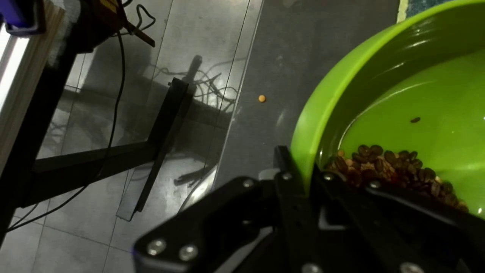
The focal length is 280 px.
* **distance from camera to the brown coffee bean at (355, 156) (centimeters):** 20
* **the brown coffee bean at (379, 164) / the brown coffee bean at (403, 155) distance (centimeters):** 2
